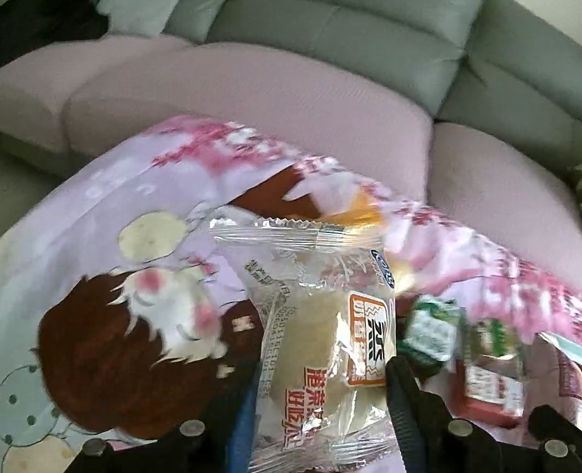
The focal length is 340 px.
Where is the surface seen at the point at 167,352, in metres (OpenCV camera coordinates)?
(-0.089, 0.079, 0.216)

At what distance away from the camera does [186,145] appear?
39.7cm

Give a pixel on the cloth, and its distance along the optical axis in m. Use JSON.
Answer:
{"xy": [51, 243], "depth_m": 0.251}

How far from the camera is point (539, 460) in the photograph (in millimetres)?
50

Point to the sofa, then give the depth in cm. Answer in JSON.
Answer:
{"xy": [351, 19], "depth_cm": 84.4}

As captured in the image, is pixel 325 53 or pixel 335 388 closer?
pixel 335 388

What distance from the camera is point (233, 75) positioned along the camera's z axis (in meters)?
0.652

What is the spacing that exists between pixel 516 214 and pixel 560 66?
69.5cm

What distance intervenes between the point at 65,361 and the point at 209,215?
182 millimetres

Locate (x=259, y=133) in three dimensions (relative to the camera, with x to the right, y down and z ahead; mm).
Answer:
(-47, -152, 480)

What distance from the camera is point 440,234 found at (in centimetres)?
37.7

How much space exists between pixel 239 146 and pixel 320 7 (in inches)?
29.74

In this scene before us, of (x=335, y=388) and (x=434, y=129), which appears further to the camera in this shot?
(x=434, y=129)

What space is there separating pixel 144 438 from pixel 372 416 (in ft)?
0.495

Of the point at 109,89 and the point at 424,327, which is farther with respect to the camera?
the point at 109,89

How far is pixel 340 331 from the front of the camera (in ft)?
0.366

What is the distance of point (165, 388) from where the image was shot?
0.647 ft

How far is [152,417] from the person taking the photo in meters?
0.180

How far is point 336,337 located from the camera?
0.110m
